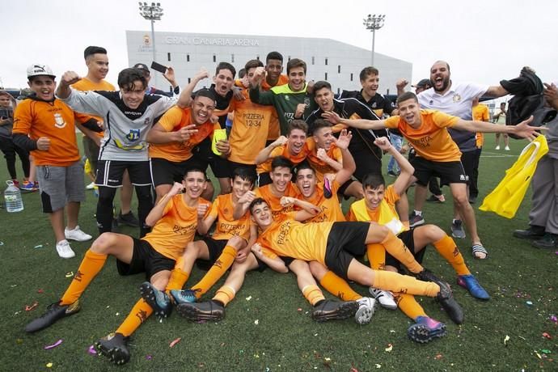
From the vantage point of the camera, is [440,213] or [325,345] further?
[440,213]

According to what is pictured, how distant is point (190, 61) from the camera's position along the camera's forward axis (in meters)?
44.9

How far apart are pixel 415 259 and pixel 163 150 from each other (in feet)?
10.00

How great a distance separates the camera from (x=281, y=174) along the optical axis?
3.58 meters

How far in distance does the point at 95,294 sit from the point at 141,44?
47619 millimetres

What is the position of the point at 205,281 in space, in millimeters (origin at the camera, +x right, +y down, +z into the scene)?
(-674, 865, 2896)

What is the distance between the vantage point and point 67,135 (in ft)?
12.6

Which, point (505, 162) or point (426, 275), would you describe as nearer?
point (426, 275)

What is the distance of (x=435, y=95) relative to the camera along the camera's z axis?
4387mm

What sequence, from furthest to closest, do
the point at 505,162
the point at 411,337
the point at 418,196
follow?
1. the point at 505,162
2. the point at 418,196
3. the point at 411,337

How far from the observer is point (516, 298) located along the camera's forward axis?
110 inches

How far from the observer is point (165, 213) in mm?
3184

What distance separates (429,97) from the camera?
174 inches

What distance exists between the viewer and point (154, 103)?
373 cm

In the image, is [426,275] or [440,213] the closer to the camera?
[426,275]

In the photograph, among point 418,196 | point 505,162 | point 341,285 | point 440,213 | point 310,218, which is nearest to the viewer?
point 341,285

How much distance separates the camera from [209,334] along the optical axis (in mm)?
2383

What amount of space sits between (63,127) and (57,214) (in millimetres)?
1047

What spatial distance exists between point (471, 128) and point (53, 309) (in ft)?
14.1

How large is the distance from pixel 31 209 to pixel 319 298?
18.9 ft

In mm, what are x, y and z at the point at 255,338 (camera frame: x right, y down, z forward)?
(-176, 1125, 2348)

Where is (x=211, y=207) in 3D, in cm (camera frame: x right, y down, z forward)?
(-74, 24, 351)

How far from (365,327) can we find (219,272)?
1.36 meters
